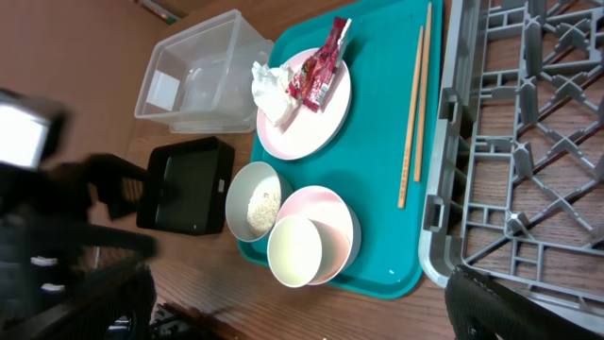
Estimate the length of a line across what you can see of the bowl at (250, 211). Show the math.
Actual size ≈ 12.0 cm
Edges: (235, 235), (272, 167)
Apparent size = √((272 − 235)² + (235 − 167)²) = 77 px
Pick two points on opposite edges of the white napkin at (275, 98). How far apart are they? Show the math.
Actual size ≈ 9.2 cm
Edges: (270, 69), (280, 124)
Apparent size = √((280 − 270)² + (124 − 69)²) = 56 px
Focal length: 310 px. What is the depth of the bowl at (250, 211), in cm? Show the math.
Distance from the camera = focal length × actual size ÷ apparent size = 310 × 12.0 ÷ 77 = 48.3 cm
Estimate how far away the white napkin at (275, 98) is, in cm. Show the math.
Distance from the camera = focal length × actual size ÷ apparent size = 310 × 9.2 ÷ 56 = 50.9 cm
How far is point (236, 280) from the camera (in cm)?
50.5
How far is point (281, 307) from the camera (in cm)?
43.7
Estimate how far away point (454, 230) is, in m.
0.32
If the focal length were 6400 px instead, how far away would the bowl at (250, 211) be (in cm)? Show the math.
Distance from the camera = focal length × actual size ÷ apparent size = 6400 × 12.0 ÷ 77 = 997.4 cm
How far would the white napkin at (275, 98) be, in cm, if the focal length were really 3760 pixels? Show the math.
Distance from the camera = focal length × actual size ÷ apparent size = 3760 × 9.2 ÷ 56 = 617.7 cm
